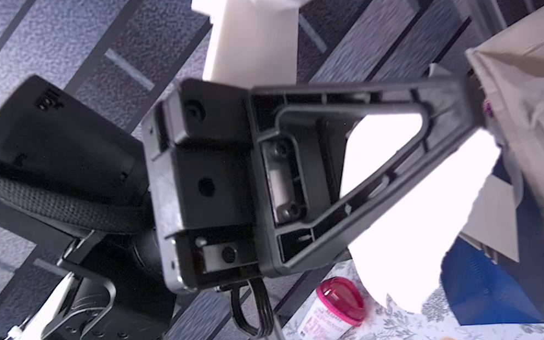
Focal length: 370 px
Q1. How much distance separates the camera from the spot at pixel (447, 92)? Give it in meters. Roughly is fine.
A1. 0.10

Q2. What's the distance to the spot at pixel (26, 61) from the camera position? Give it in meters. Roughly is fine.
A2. 0.57

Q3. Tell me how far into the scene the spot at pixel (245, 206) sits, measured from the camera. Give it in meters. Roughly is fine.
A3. 0.14

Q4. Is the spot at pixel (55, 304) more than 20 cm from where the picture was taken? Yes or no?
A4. yes

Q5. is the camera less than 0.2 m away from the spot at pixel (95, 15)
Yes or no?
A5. no

